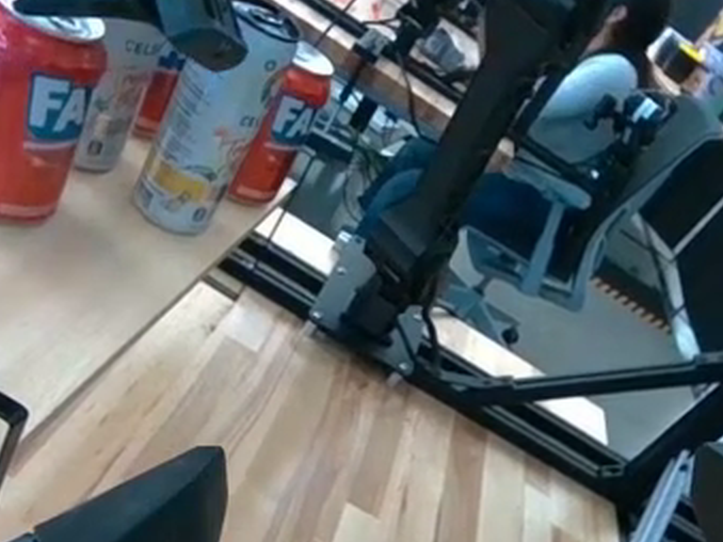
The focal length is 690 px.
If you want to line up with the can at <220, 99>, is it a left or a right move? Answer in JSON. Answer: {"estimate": "left"}
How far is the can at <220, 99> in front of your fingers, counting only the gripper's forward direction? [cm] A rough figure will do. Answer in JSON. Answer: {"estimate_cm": 35}
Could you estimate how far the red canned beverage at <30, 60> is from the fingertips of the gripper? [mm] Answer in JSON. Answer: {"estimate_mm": 356}
